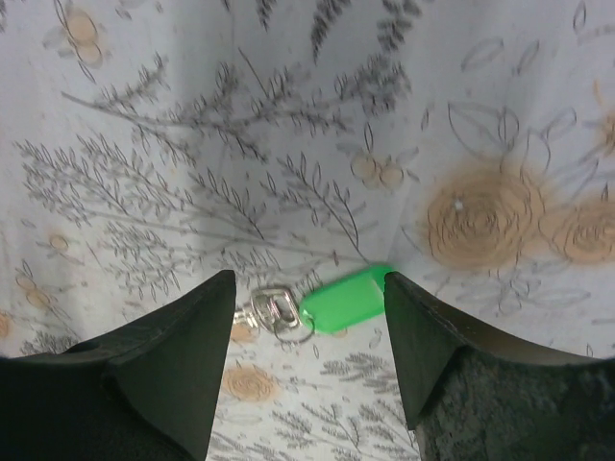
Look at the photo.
- What's the distance to the flowered table seen at [480, 115] from the camera position, in mm? Number only.
= 120
- What's the distance to the green key seen at [344, 300] from the camera position, in mm? Number only.
= 160
- What's the distance to the spot at [96, 245] from the camera position, in mm? Number only.
= 165
- What's the distance to the spot at [207, 95] from the camera position, in mm? Number only.
= 128
- What's the distance to the spot at [164, 145] from the camera position, in mm? Number only.
= 139
- What's the distance to the spot at [153, 163] from the camera position, in mm? Number only.
= 143
- Next: depth of the spot at [195, 230] minus depth of the spot at [496, 136]. Report lengths in mm. Number only.
= 32
